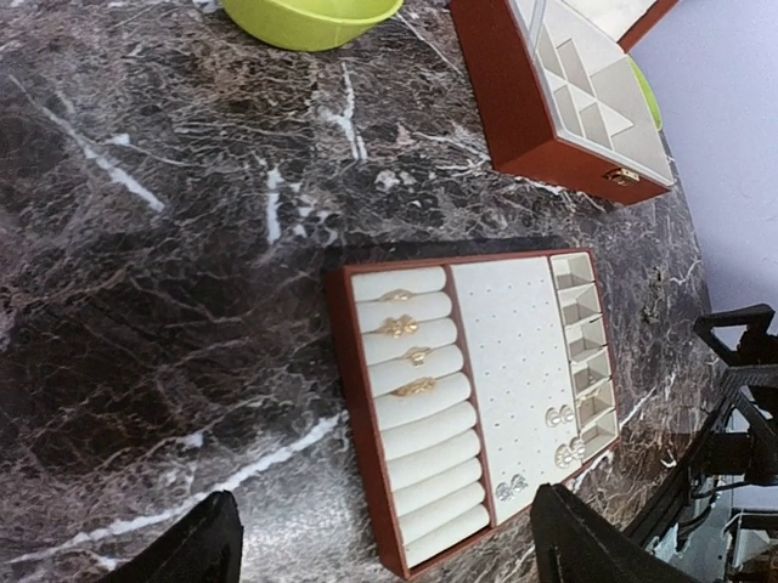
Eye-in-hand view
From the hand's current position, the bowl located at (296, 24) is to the left.
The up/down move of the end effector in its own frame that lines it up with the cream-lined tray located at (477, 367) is 3.4 cm down.
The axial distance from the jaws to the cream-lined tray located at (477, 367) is 11.5 cm.
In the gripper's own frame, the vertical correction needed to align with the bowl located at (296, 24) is 13.6 cm up.
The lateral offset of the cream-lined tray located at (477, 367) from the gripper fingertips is 4.8 cm to the right.
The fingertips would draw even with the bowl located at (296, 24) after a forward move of 14.5 cm.
